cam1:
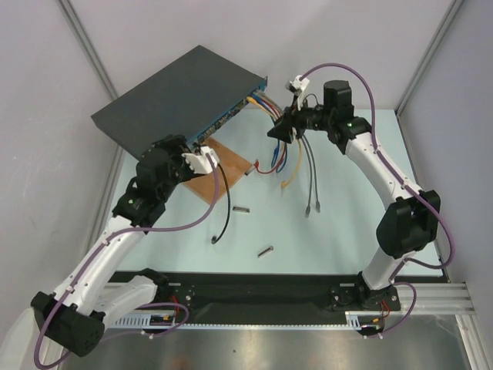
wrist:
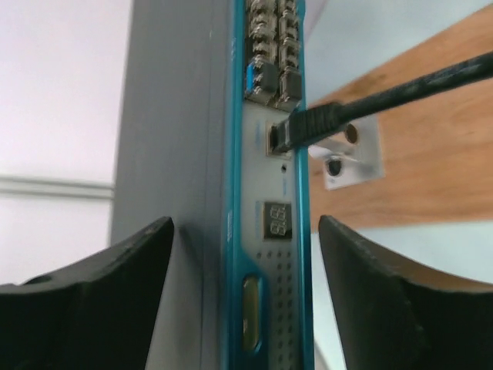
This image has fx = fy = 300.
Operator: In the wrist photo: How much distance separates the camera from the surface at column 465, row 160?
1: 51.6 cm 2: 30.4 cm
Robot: 2
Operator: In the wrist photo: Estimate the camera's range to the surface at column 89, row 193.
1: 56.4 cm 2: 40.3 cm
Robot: 1
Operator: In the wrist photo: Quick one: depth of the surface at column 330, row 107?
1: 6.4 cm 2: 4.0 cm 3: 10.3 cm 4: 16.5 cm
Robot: 3
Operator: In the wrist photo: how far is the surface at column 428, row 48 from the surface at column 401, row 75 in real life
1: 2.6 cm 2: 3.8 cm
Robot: 2
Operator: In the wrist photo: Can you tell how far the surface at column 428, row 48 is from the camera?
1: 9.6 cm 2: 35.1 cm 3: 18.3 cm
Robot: 2
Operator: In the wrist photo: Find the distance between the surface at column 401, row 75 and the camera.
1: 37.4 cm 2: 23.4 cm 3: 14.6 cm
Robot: 1
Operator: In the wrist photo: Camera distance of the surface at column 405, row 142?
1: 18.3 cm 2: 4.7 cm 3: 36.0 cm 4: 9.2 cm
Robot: 3
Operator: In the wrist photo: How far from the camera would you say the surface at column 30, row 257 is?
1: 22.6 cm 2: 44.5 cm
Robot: 2
